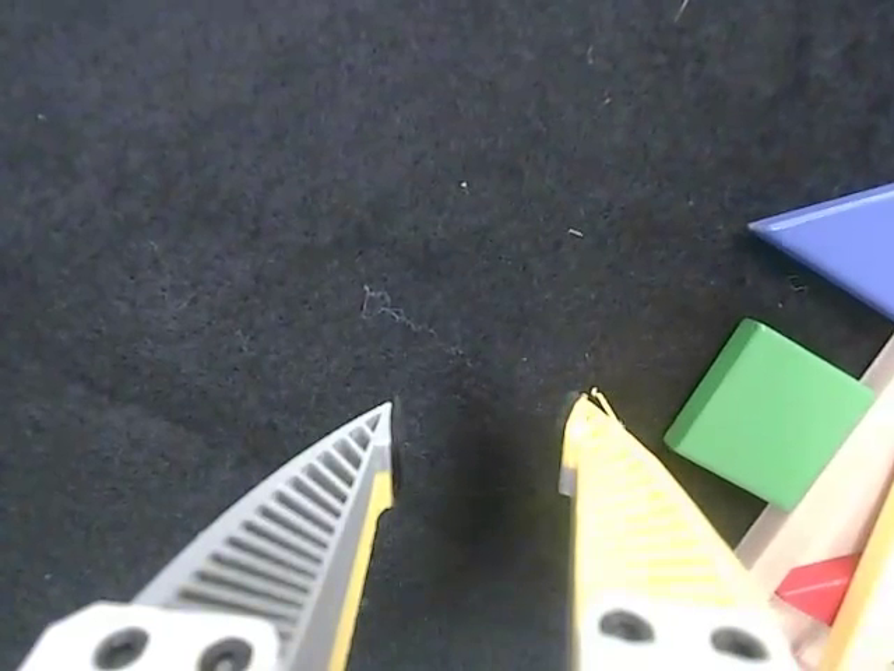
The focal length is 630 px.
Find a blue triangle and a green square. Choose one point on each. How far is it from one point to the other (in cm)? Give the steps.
Blue triangle: at (843, 238), depth ≈ 14.3 cm
Green square: at (771, 411), depth ≈ 14.8 cm
Difference across the image ≈ 4.2 cm
Depth difference = 14.8 − 14.3 = 0.5 cm
Straight-line distance = √(difference across the image² + depth difference²) = √(4.2² + 0.5²) = 4.2 cm
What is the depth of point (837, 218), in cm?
14.2
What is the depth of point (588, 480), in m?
0.11
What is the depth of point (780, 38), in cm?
13.6
